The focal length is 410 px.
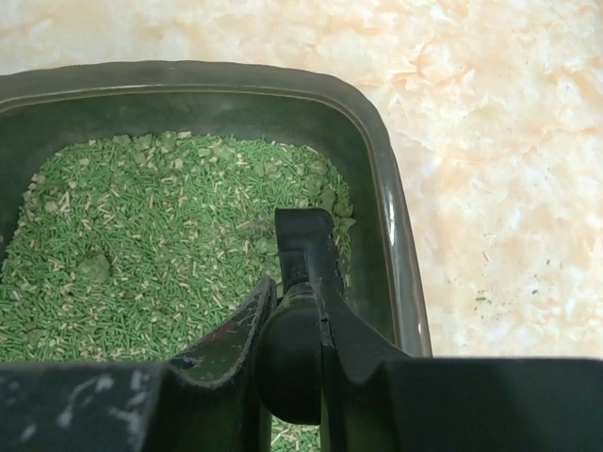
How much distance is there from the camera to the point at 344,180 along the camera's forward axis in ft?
1.00

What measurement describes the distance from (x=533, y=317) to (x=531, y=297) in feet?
0.05

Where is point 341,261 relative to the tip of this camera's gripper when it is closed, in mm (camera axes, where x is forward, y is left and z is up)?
(139, -29, -3)

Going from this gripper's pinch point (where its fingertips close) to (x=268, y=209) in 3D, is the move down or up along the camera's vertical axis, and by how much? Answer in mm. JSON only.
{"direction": "up", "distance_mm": 33}

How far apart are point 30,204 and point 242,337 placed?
0.24 metres

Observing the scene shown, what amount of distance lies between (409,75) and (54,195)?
0.29 metres

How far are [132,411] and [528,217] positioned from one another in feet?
1.20

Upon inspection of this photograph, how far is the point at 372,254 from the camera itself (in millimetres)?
249

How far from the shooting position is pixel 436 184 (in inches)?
13.01

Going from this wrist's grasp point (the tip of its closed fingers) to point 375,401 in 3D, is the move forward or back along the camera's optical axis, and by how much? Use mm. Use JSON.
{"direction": "back", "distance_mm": 117}

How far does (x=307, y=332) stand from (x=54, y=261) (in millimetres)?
223

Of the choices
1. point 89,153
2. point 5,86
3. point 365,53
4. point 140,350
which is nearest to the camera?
point 5,86

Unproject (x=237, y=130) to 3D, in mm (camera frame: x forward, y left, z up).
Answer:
(297, 46, 69)

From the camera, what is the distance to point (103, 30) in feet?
1.04

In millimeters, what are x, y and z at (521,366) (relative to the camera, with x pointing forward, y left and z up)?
(34, -19, -12)

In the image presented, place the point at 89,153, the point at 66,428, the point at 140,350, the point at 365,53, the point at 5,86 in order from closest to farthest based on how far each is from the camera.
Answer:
the point at 66,428
the point at 5,86
the point at 140,350
the point at 89,153
the point at 365,53

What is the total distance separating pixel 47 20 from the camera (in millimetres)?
314

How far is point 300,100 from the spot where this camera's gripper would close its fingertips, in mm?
104

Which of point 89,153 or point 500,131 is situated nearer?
point 89,153

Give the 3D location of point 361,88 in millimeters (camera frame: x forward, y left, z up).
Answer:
(339, -50, 115)

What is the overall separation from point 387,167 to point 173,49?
0.21 meters

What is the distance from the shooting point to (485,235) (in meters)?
0.33

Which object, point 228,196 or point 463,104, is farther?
point 463,104

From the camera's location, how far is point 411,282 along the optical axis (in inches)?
8.33

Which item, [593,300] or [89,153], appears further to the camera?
[593,300]

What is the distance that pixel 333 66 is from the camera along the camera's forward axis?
0.34 meters

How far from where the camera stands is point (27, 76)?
0.613 feet
